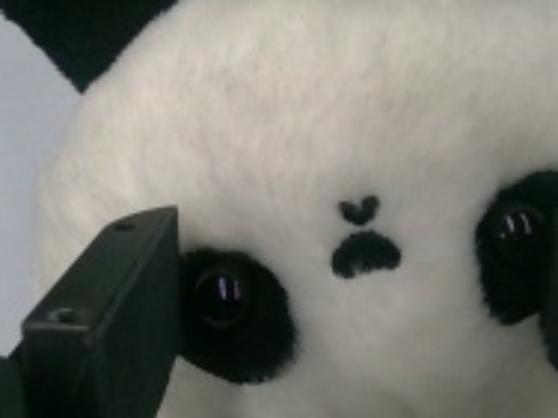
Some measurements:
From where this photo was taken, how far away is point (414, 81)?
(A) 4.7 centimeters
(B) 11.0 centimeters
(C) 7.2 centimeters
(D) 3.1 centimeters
(B)
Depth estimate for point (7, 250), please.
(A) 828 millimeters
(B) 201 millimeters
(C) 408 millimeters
(B)
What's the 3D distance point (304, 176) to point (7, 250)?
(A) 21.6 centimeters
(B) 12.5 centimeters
(B)
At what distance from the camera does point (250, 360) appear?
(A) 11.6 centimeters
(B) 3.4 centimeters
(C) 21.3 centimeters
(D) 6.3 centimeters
(A)
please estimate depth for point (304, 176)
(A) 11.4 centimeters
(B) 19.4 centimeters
(A)
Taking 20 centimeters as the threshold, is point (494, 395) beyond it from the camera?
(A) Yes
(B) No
(B)
